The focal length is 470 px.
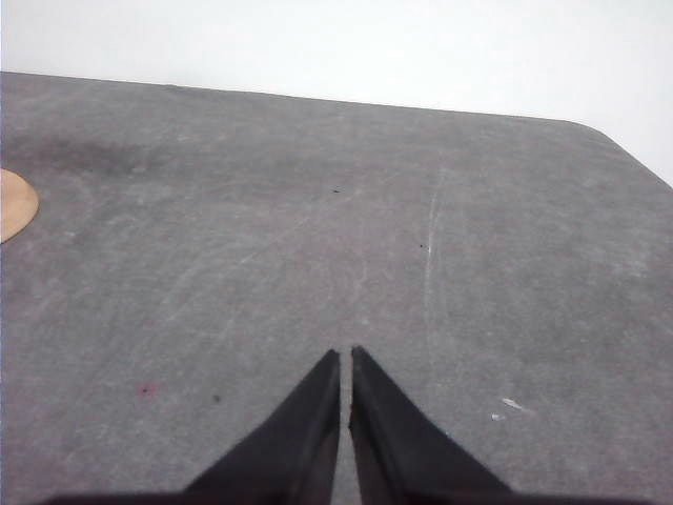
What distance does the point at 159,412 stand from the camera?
235 millimetres

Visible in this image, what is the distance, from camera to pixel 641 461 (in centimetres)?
23.7

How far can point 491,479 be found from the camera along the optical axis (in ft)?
0.231

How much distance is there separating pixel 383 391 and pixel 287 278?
0.240 metres

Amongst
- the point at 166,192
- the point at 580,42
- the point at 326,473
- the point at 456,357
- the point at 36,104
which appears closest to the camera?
the point at 326,473

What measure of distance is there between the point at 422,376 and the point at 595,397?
9.8 centimetres

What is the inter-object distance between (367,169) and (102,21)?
43.0 cm

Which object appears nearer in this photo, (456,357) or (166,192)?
(456,357)

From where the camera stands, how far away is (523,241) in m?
0.407

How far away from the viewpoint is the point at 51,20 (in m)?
0.632

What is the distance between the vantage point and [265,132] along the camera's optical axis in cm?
56.4

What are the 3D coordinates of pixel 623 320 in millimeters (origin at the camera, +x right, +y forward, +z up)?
(192, 331, -48)

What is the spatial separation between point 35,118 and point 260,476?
0.596 metres

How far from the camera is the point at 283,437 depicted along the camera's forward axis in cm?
8.1

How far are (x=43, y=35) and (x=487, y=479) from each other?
2.575ft

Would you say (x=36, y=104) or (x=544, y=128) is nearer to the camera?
(x=36, y=104)

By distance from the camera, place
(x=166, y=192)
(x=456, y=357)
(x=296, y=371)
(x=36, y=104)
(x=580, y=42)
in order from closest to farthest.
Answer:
(x=296, y=371) < (x=456, y=357) < (x=166, y=192) < (x=36, y=104) < (x=580, y=42)

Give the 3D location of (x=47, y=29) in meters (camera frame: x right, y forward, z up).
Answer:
(-0.399, 0.638, 0.297)

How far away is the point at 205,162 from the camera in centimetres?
48.0

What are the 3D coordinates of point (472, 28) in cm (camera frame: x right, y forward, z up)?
(17.0, 64.0, 29.8)

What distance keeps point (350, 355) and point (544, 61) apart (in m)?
0.573

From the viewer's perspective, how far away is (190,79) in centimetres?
67.5

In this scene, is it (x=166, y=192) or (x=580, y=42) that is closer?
(x=166, y=192)
